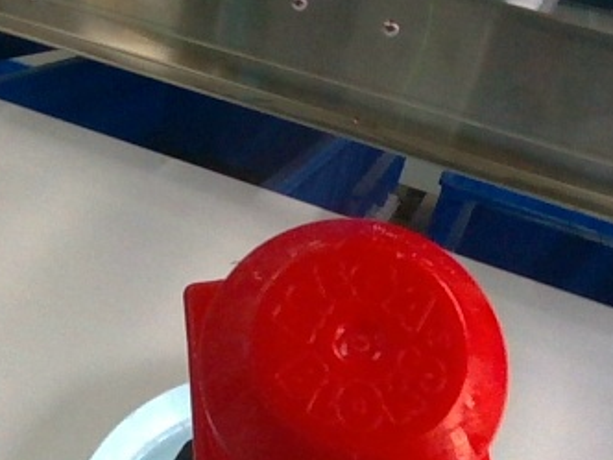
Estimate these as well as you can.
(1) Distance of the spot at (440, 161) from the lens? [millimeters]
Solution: 472
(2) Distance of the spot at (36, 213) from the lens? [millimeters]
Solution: 494
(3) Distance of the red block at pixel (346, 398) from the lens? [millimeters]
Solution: 65
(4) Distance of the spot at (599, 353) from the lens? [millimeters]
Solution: 473
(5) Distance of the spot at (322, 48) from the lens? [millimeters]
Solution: 457
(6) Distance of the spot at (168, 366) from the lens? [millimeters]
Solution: 402
